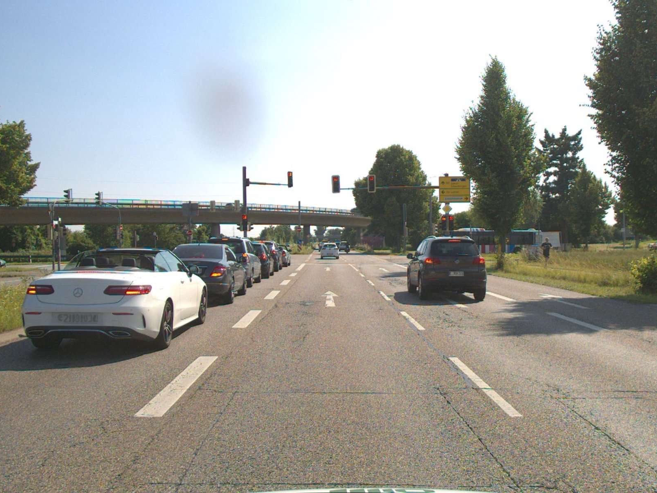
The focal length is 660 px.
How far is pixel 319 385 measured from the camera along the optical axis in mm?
7095

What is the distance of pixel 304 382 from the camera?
7145 mm

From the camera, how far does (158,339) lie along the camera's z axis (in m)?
9.31

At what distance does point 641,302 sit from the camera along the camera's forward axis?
18040mm

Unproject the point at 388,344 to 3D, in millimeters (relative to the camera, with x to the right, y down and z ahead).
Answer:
(890, 1388, 9792)

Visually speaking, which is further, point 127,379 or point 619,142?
point 619,142

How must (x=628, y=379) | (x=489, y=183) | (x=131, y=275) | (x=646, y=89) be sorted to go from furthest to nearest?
1. (x=489, y=183)
2. (x=646, y=89)
3. (x=131, y=275)
4. (x=628, y=379)

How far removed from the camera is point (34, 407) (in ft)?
20.2

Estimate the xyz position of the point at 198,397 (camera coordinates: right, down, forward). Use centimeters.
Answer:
(-126, 140, 651)

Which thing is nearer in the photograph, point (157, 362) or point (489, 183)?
point (157, 362)

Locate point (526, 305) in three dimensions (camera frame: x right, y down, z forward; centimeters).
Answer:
(482, 138, 1602)

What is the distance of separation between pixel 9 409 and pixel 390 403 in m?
3.48

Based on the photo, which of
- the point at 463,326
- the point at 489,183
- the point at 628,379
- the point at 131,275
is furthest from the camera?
the point at 489,183

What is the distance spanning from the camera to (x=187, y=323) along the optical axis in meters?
10.9

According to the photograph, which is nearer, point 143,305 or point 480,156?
point 143,305

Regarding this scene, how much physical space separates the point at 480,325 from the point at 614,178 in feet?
38.4

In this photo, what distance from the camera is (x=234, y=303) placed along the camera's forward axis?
1647cm

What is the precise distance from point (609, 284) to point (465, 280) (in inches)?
409

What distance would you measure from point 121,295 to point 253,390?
8.97 ft

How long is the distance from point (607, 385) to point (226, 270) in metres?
10.5

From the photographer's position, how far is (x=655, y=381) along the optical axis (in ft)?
24.4

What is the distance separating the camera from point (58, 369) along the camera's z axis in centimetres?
803

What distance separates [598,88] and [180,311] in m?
17.4
